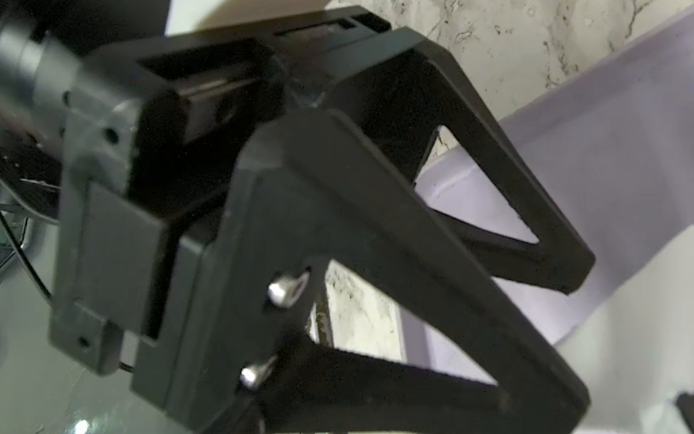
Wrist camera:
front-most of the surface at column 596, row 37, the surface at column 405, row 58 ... the surface at column 405, row 58
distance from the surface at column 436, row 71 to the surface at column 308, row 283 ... 0.07 m
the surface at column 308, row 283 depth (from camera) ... 0.10 m
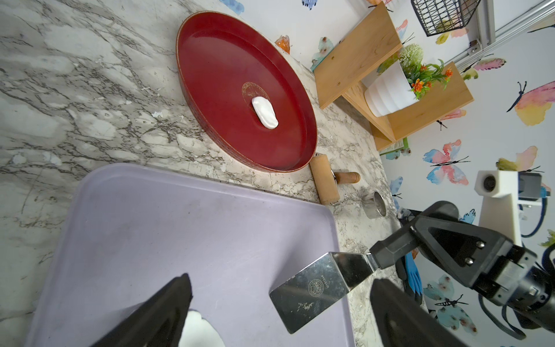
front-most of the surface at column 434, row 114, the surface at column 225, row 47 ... the surface at column 225, row 47
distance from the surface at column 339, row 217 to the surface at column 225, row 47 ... 0.40 m
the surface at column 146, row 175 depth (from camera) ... 0.21 m
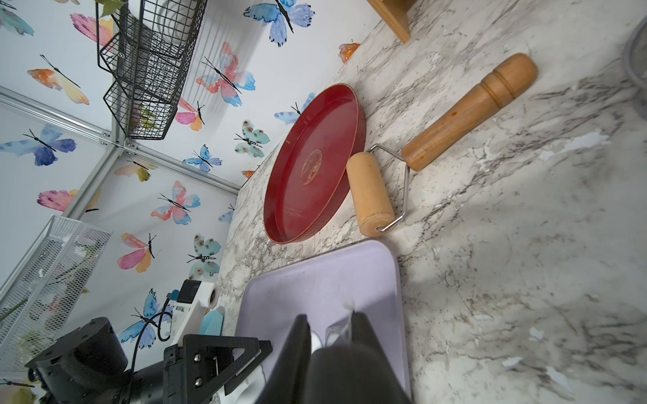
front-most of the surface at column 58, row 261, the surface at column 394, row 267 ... the surface at column 394, row 267
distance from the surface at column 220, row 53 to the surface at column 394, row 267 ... 0.58 m
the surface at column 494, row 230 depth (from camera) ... 0.17 m
